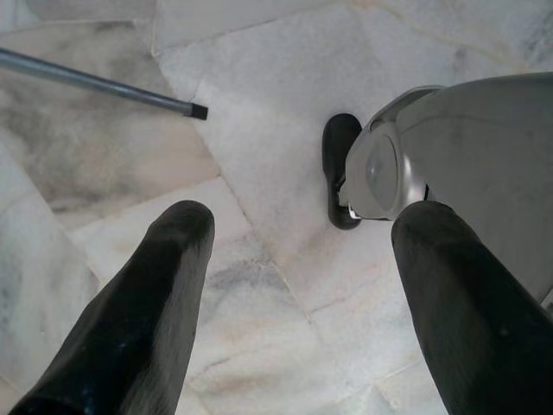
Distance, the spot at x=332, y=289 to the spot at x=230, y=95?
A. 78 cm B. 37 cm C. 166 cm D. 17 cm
B
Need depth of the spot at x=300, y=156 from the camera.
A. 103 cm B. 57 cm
B
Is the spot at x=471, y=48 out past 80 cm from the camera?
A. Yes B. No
B
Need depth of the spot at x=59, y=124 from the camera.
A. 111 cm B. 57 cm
B
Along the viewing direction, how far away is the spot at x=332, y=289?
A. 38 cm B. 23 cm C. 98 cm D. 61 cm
D
